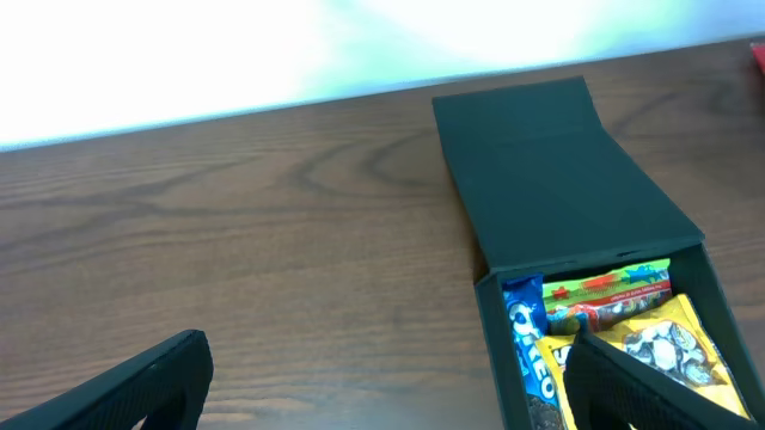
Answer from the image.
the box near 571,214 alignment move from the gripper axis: right: 18.4 centimeters and down: 9.5 centimeters
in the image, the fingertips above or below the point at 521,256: below
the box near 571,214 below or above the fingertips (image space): above
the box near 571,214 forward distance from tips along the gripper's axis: 27.3 centimeters
